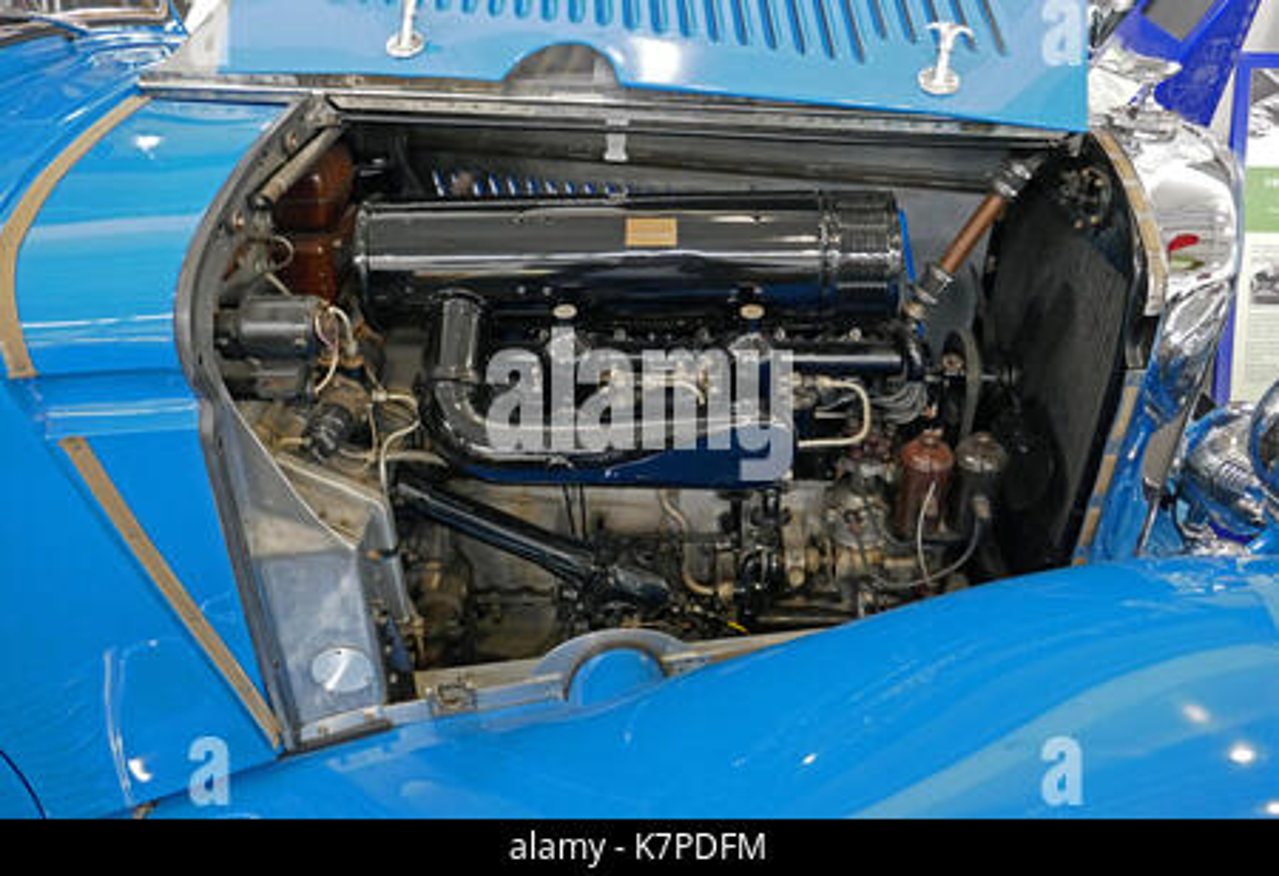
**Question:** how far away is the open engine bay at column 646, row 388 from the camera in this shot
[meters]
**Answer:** That's 1.460 meters.

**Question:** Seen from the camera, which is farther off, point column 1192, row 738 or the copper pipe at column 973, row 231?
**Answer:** The copper pipe at column 973, row 231 is more distant.

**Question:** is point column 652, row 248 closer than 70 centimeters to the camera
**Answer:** nope

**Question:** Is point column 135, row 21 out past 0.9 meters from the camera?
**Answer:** yep

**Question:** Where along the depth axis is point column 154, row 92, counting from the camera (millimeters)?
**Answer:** It's about 1503 millimeters away.

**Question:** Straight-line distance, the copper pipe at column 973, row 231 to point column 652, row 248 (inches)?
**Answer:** Roughly 14.7 inches.

